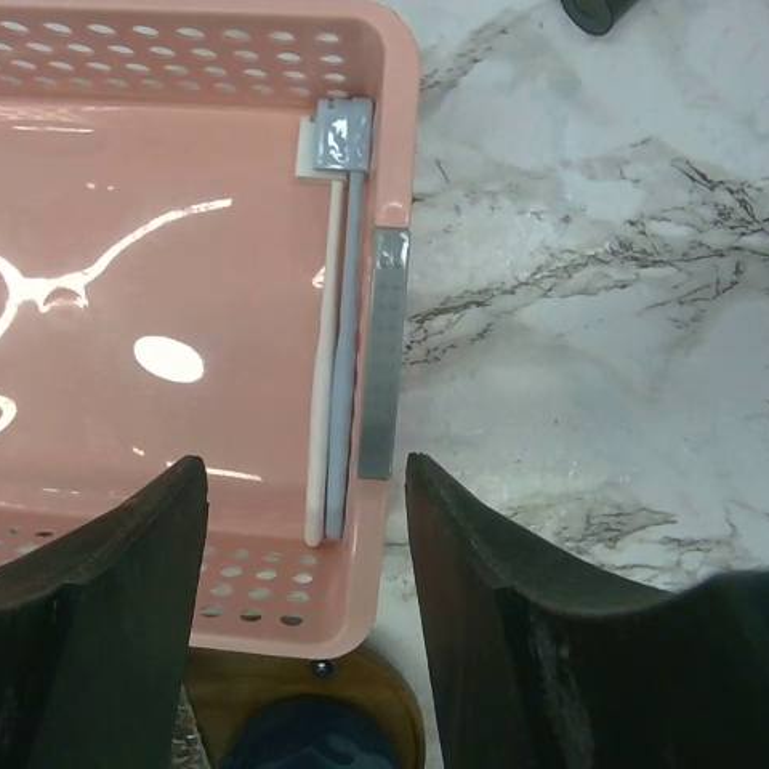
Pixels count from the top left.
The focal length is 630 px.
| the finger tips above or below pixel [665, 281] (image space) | Below. |
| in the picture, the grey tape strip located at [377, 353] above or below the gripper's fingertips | Above. |
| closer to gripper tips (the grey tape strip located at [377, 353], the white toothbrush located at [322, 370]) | The grey tape strip. |
